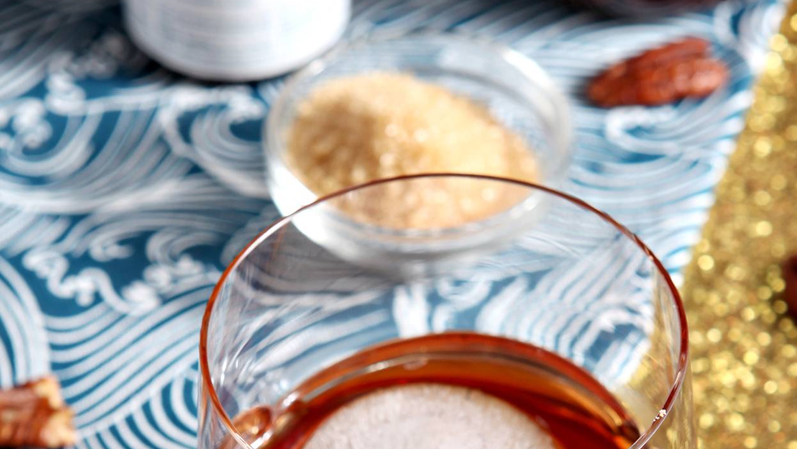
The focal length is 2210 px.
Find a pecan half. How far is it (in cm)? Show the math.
Location: (659, 77)
Opposite edges: (586, 91), (723, 63)
Size in the image = √((723 − 586)² + (91 − 63)²) = 140 px
Physical size ≈ 3.5 cm
Distance = focal length × physical size ÷ size in the image = 2210 × 3.5 ÷ 140 = 55.2 cm
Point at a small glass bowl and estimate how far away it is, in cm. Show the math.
Location: (455, 73)
Opposite edges: (270, 176), (565, 101)
Size in the image = √((565 − 270)² + (176 − 101)²) = 304 px
Physical size ≈ 7.5 cm
Distance = focal length × physical size ÷ size in the image = 2210 × 7.5 ÷ 304 = 54.5 cm
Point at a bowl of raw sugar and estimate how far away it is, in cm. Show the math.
Location: (420, 136)
Opposite edges: (265, 152), (569, 133)
Size in the image = √((569 − 265)² + (152 − 133)²) = 305 px
Physical size ≈ 7.2 cm
Distance = focal length × physical size ÷ size in the image = 2210 × 7.2 ÷ 305 = 52.2 cm
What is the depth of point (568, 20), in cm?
58.7
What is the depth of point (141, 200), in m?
0.538
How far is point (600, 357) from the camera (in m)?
0.453
